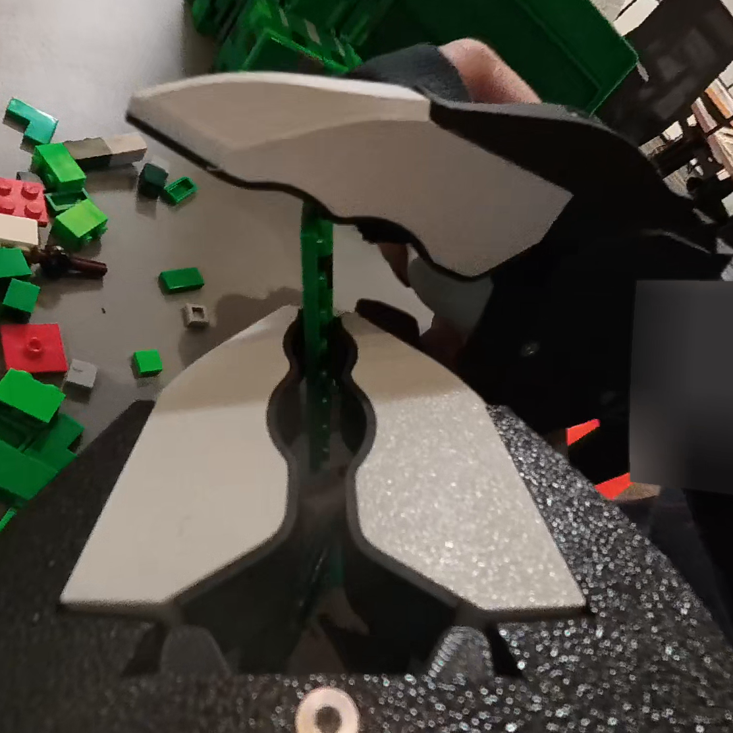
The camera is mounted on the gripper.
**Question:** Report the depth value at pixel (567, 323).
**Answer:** Pixel (567, 323) lies at roughly 14.2 cm from the camera.

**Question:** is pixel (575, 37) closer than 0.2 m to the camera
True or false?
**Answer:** False

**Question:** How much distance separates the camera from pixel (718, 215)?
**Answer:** The camera is separated from pixel (718, 215) by 324.6 cm.

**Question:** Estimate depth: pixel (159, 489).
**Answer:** Pixel (159, 489) is at a depth of 7.6 cm.

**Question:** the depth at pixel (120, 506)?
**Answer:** The estimated depth of pixel (120, 506) from the camera is 7.3 cm.

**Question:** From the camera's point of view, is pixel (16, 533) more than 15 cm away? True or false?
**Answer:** False

